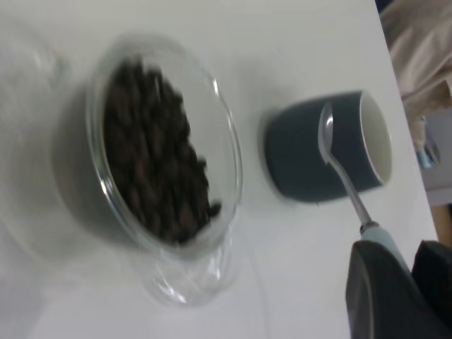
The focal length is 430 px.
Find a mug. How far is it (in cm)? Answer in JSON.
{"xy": [304, 178], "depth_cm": 36.9}
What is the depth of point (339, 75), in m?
0.582
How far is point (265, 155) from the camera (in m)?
0.391
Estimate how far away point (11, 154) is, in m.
0.203
